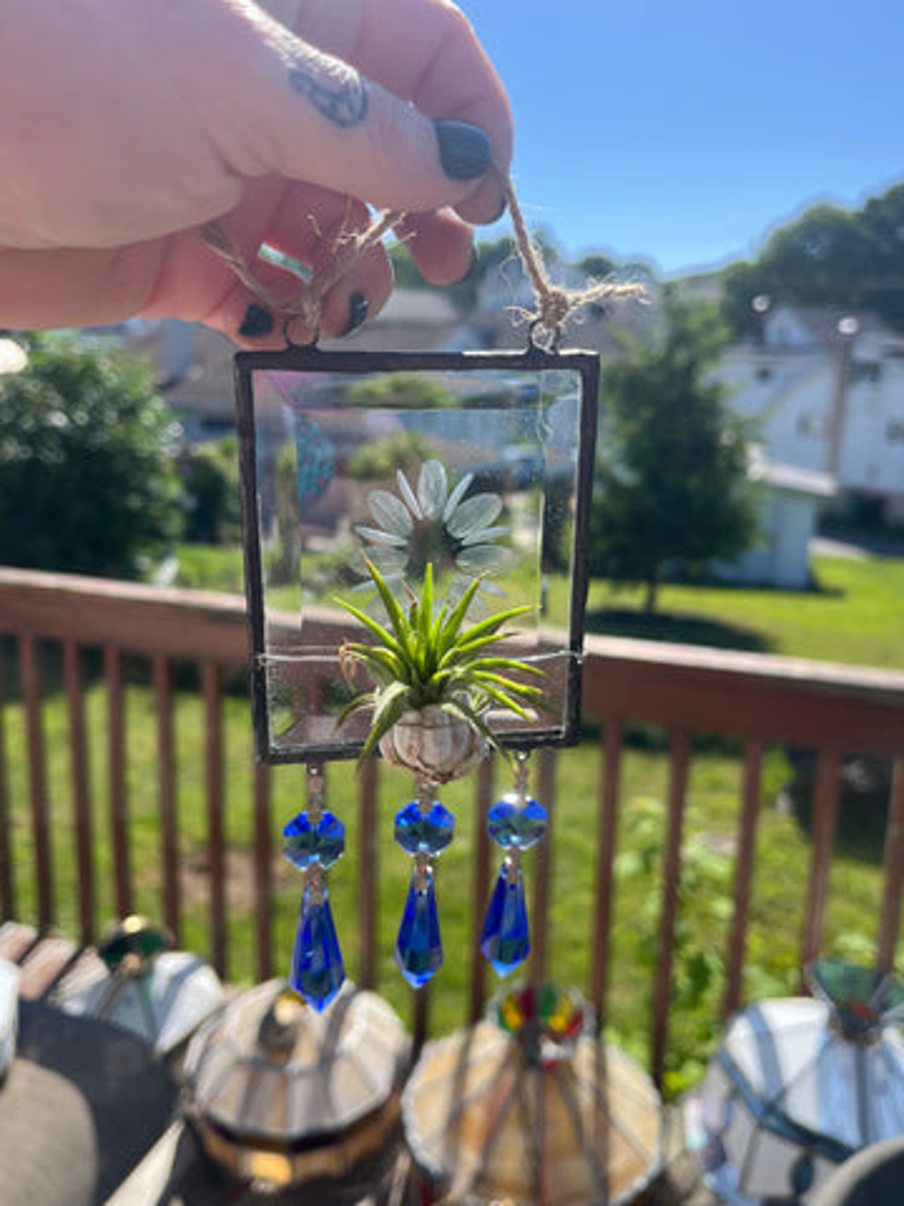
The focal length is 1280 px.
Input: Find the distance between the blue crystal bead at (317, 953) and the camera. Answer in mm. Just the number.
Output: 379
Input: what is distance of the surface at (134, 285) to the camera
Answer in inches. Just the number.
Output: 19.1
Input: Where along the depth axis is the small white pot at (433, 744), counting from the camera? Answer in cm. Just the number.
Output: 36.9
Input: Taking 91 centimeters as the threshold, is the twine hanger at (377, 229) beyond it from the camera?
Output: Nope
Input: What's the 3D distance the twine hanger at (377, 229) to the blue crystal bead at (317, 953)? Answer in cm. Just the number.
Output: 21.7
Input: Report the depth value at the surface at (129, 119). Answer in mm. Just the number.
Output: 369
